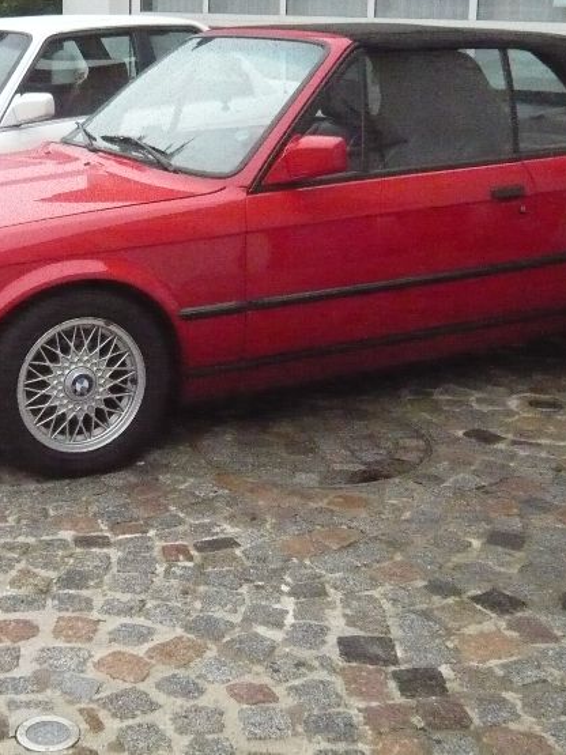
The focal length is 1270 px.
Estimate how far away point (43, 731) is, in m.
3.100
